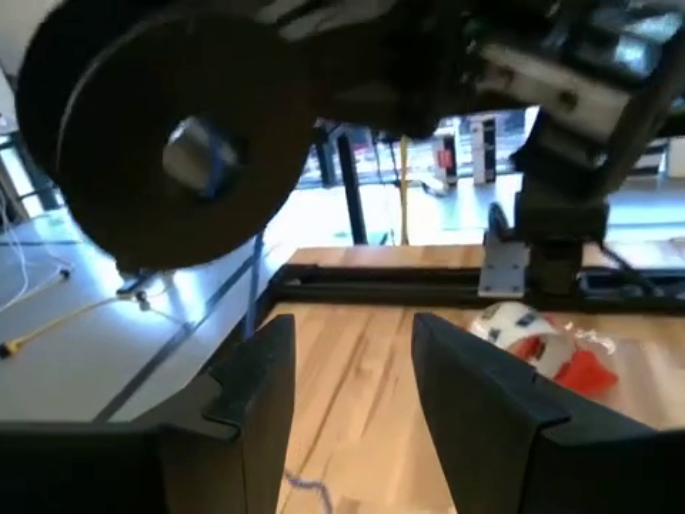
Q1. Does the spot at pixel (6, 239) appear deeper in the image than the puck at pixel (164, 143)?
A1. Yes.

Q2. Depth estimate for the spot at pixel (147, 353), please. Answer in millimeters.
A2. 2080 millimeters.

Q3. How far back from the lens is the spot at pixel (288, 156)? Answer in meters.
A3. 0.124 meters.

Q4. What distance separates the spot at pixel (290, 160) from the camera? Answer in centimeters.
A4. 12.5 centimeters.

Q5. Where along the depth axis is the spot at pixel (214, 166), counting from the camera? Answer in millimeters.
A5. 114 millimeters.

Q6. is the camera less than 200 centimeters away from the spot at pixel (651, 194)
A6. No.

